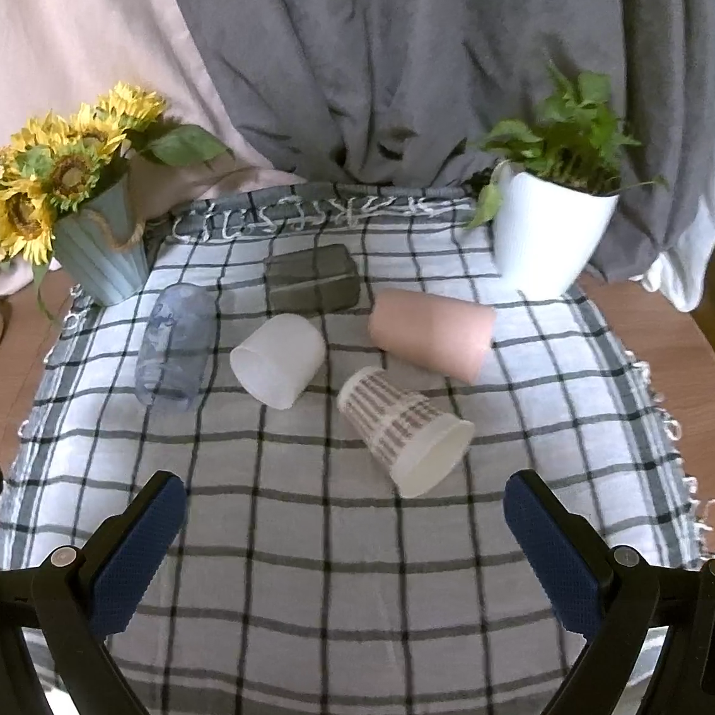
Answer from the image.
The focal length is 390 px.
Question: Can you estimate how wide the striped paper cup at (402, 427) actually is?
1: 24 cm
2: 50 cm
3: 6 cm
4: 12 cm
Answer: 3

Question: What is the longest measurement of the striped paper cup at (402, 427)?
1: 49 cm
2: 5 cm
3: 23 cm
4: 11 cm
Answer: 4

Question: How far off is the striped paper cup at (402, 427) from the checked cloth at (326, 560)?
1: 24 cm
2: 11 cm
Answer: 2

